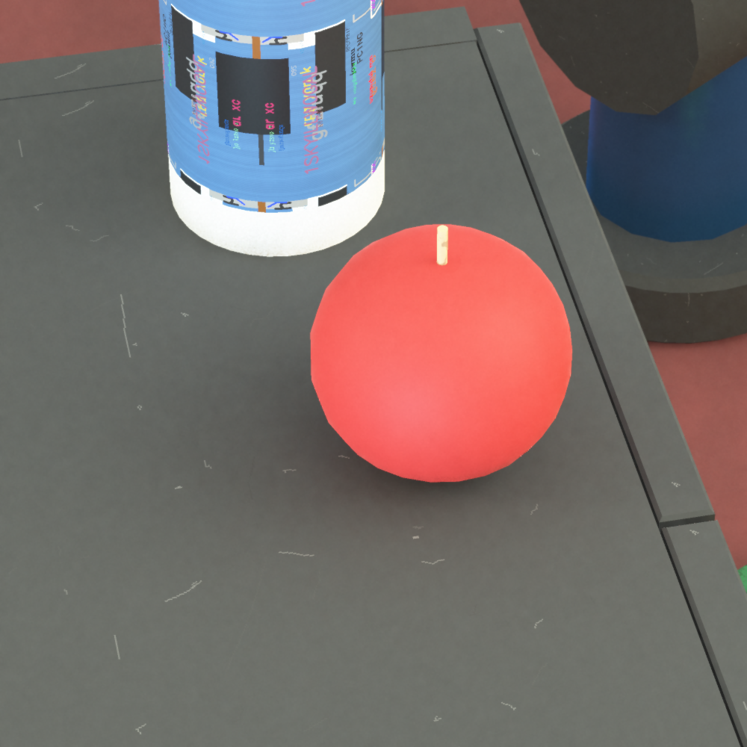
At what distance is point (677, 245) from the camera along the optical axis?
4.242 feet

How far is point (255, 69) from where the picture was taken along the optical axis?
0.80m

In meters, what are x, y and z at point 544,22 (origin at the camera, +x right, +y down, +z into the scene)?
(0.067, -0.137, 1.246)

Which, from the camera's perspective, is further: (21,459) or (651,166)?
(651,166)

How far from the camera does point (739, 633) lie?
2.426ft

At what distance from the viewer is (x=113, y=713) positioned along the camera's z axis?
72.2 centimetres

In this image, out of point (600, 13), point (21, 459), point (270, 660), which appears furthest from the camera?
point (600, 13)

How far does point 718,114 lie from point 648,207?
0.179ft

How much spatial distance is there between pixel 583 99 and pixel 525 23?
62 mm

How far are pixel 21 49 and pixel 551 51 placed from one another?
30.4 cm

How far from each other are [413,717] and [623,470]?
3.74 inches

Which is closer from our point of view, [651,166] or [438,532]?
[438,532]

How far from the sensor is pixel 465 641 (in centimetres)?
73.8

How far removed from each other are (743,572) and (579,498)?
0.40 m

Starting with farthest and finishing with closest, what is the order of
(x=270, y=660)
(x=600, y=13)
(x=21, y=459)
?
(x=600, y=13) > (x=21, y=459) > (x=270, y=660)

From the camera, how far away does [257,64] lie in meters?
0.80

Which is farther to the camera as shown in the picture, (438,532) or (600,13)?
(600,13)

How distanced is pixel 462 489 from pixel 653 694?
0.08m

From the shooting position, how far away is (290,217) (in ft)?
2.72

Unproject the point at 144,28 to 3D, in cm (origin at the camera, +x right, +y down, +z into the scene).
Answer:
(-10.5, -15.8, 146.1)

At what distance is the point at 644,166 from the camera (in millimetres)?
1273

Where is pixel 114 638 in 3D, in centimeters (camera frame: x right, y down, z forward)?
(-6.0, 6.1, 73.9)

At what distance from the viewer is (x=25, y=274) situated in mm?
833
